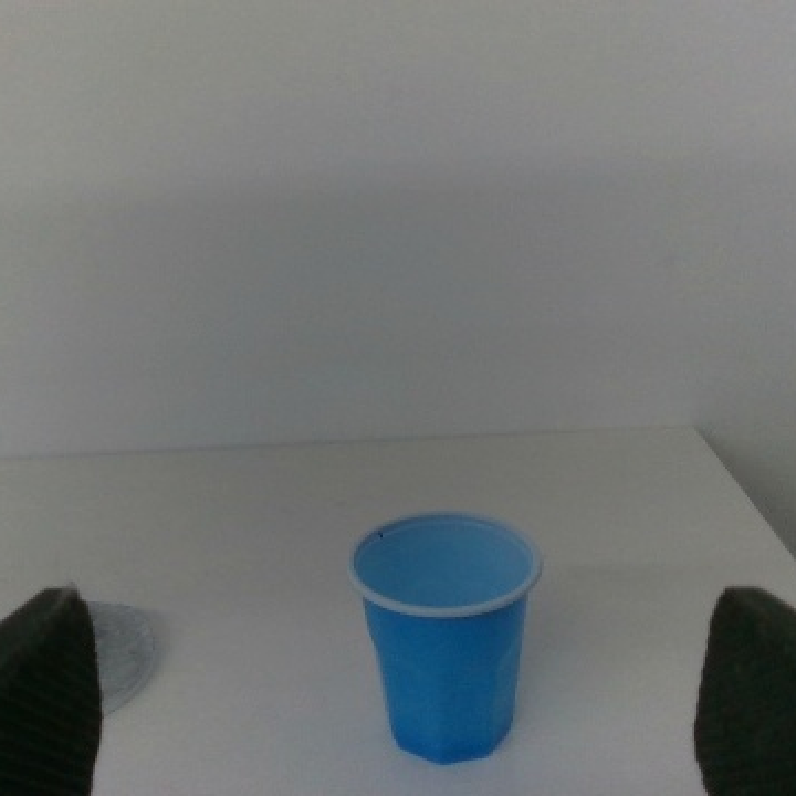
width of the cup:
5.7 centimeters
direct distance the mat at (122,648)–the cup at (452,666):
16.8 centimeters
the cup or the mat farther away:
the mat
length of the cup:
9.2 centimeters
